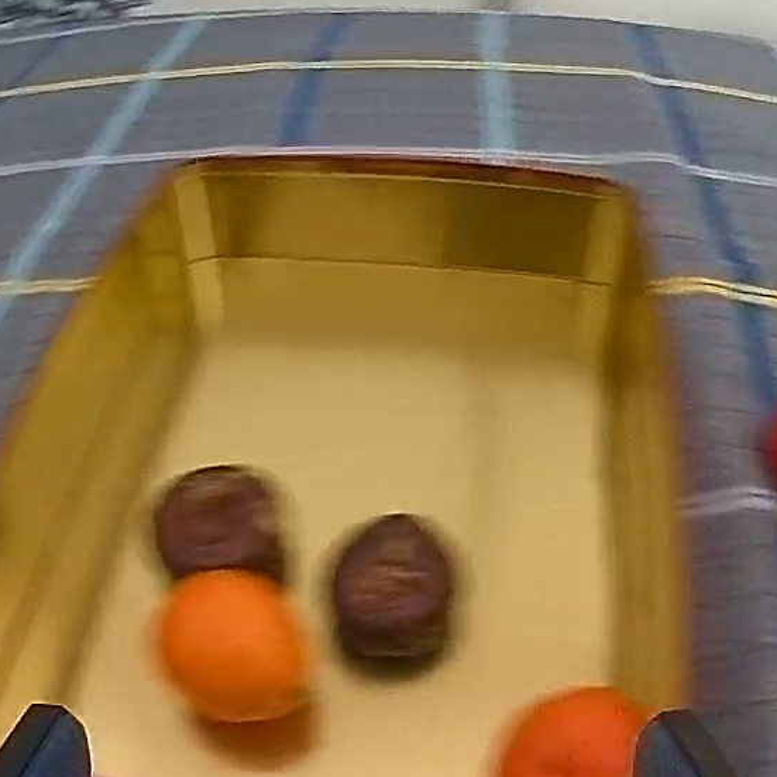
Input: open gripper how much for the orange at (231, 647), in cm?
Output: Just about 3.7 centimetres.
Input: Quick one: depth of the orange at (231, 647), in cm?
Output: Approximately 20.1 centimetres.
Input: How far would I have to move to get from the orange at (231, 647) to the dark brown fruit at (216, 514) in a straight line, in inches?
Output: About 1.8 inches, straight-line.
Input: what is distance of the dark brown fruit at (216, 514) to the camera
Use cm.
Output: That's 23.3 centimetres.
